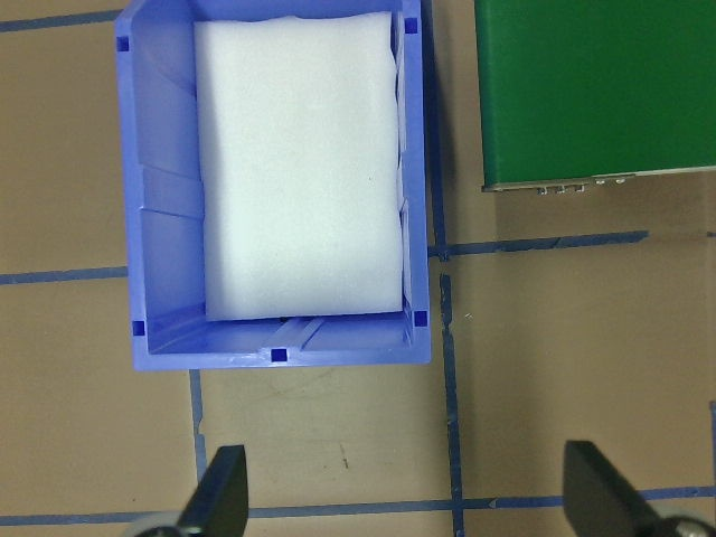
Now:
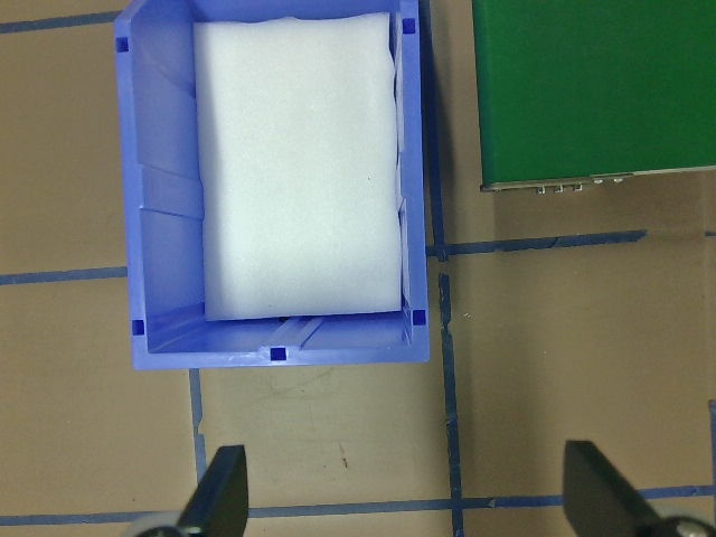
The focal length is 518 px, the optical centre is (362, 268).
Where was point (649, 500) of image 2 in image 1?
[650, 501]
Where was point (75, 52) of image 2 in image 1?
[75, 51]
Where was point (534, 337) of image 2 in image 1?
[535, 338]
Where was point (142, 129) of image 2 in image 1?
[143, 129]
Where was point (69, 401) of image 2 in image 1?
[69, 401]
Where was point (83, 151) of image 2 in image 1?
[83, 151]
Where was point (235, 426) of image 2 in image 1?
[235, 427]
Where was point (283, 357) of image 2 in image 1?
[284, 358]
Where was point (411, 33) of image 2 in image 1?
[413, 32]
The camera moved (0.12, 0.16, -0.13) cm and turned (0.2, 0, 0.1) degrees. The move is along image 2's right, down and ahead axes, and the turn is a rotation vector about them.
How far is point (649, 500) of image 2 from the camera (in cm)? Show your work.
Match in image 1: (650, 501)
Lens distortion: small
Without the rotation = (650, 501) rotated by (-0.2, 0, -0.1) degrees = (651, 503)
Shift in y = 503 − 500 = 3 px, too small to triangulate
Estimated depth ≈ 47.4 cm
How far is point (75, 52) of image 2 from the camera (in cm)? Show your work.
Match in image 1: (75, 51)
Lens distortion: small
Without the rotation = (75, 51) rotated by (-0.2, 0, -0.1) degrees = (75, 54)
Shift in y = 54 − 52 = 2 px, too small to triangulate
Estimated depth ≈ 47.5 cm
